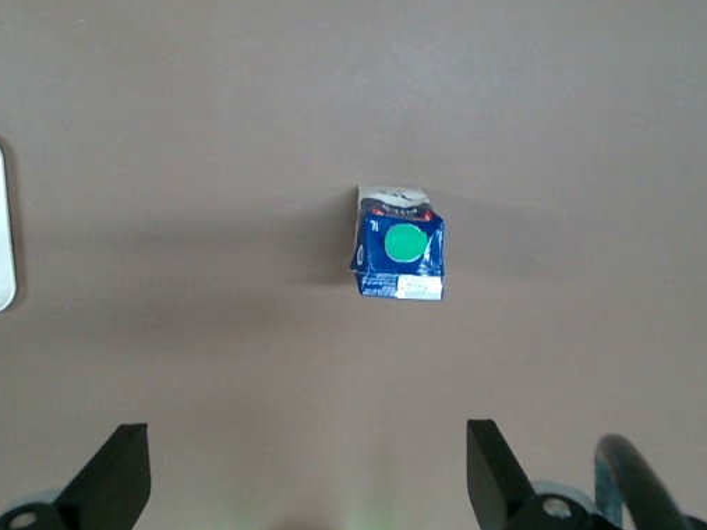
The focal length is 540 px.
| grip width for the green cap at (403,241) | 3.5 cm |
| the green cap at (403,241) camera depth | 45.8 cm |
